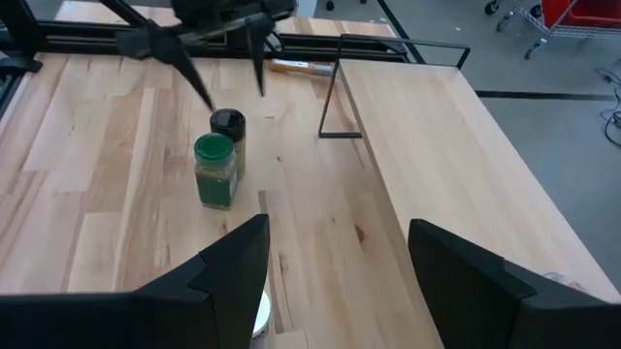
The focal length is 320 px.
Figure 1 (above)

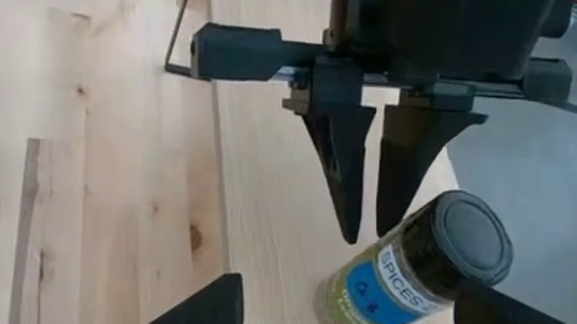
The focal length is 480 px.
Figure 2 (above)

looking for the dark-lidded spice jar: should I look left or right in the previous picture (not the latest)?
left
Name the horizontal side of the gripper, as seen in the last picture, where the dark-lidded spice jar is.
right
